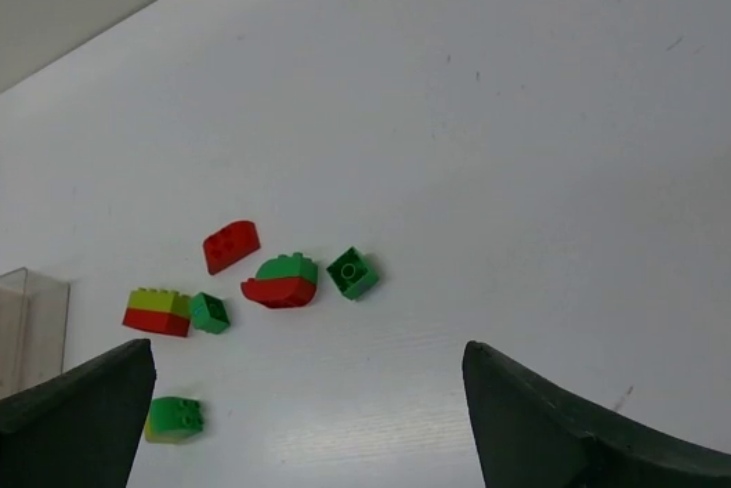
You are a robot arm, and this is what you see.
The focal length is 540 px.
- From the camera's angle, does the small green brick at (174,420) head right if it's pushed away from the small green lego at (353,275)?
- No
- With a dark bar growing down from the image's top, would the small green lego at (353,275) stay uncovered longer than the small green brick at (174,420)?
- No
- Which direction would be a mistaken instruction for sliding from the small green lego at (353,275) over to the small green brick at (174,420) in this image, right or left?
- Right
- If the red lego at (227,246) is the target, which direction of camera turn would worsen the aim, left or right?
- Right
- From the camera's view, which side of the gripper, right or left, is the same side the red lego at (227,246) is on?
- Left
